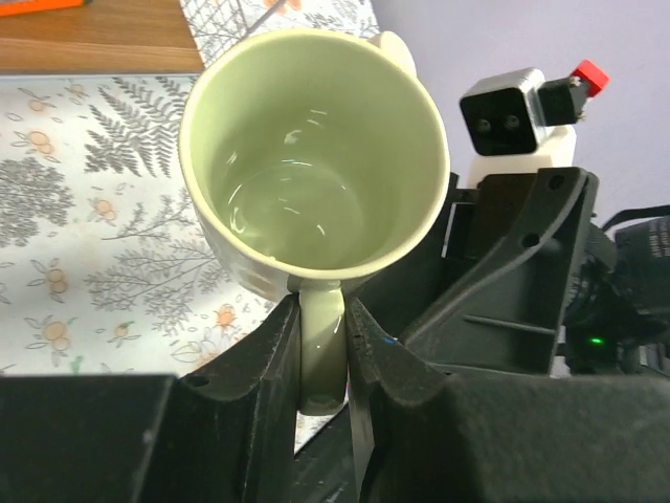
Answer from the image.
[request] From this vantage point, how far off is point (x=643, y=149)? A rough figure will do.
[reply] ~0.55 metres
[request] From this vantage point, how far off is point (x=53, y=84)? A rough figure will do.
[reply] ~0.29 metres
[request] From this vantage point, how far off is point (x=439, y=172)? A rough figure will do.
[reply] ~0.15 metres
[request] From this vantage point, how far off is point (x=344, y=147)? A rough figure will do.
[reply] ~0.19 metres
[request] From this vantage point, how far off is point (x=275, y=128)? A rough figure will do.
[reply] ~0.18 metres
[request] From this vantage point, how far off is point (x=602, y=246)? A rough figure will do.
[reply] ~0.23 metres
